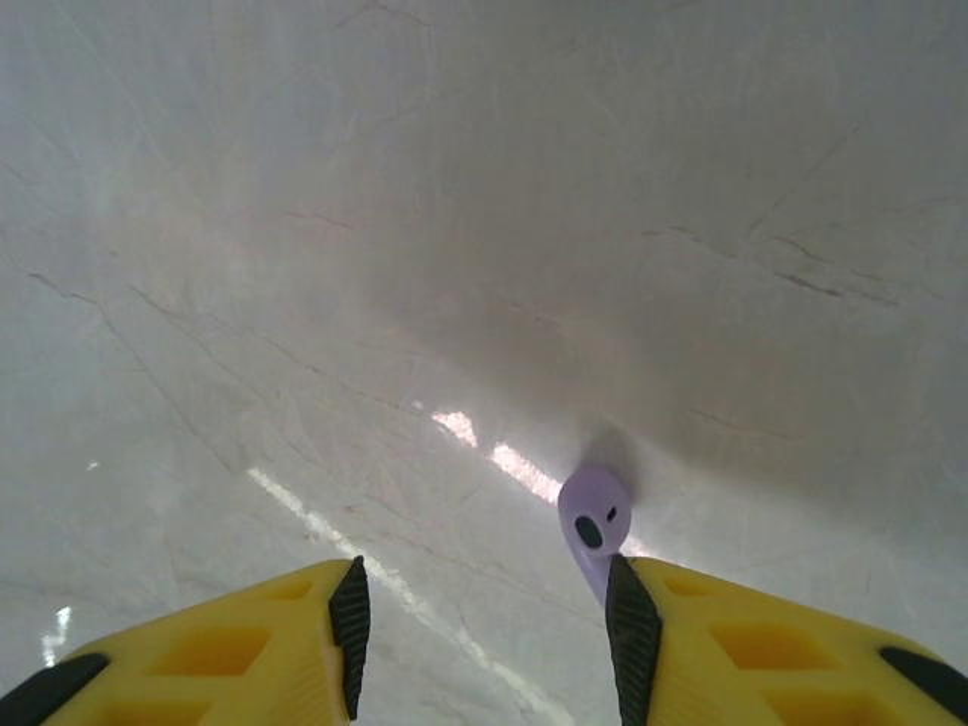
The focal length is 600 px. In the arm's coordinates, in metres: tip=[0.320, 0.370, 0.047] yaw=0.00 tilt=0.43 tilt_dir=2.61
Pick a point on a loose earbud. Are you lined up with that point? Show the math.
Loose earbud: pixel (593, 521)
Where the gripper would land: (545, 495)
Error right in the picture ≈ 0.013 m
Error up in the picture ≈ 0.005 m, after correcting for the viewing angle (in raw pixels, the point is below the landing spot)
Picture right, in the arm's axes = (cos(yaw), sin(yaw)) = (cos(0.00), sin(0.00)) = (1.000, 0.000)
Picture up, in the arm's axes = (-sin(yaw), cos(yaw)) = (0.000, 1.000)
Move = error right × picture right + error up × picture up = 0.013 × (1.000, 0.000) + 0.005 × (0.000, 1.000) = (0.013, 0.005) m
Target = tip + move = (0.320, 0.370) + (0.013, 0.005) = (0.333, 0.375) m
Distance to move = √(0.013² + 0.005²) = 0.014 m
Lined up (within 0.02 m)? 0.014 < 0.02, so yes
